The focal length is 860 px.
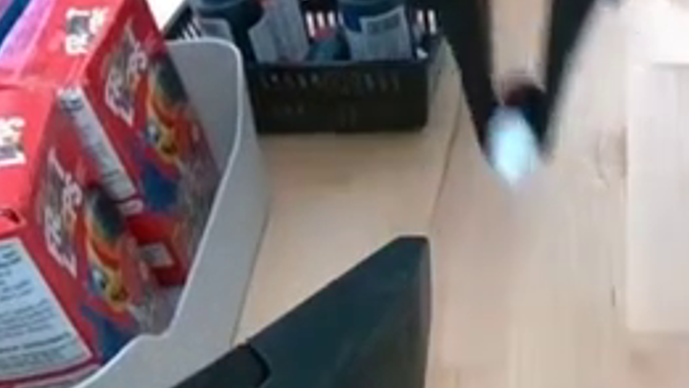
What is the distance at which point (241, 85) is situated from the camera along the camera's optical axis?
39.4 centimetres

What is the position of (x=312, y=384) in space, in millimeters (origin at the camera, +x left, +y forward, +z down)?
(2, 71, 15)

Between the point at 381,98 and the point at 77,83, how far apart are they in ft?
0.531

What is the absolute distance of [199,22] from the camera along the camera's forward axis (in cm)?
45.1

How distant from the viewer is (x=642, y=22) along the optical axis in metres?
0.498

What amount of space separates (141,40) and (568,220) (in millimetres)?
204

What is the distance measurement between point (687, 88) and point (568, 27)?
0.172 meters

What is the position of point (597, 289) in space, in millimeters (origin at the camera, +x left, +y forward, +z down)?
(-109, 358, 41)

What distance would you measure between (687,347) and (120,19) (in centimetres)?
26.3

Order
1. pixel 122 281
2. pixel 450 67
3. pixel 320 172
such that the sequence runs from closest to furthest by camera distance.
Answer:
pixel 122 281
pixel 320 172
pixel 450 67

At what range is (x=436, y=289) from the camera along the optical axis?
1.241ft

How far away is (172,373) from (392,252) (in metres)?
0.229

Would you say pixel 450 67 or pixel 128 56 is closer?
pixel 128 56

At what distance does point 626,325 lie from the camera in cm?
34.2

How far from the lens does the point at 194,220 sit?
0.414 m

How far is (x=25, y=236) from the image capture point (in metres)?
0.272

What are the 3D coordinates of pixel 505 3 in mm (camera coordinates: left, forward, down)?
(-100, 518, -118)

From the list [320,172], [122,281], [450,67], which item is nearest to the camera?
[122,281]

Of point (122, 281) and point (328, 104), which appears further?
point (328, 104)

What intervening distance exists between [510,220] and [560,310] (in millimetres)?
60

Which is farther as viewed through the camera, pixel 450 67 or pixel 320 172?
pixel 450 67

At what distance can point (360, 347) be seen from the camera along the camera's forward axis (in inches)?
3.07

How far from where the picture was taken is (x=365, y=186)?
0.438m
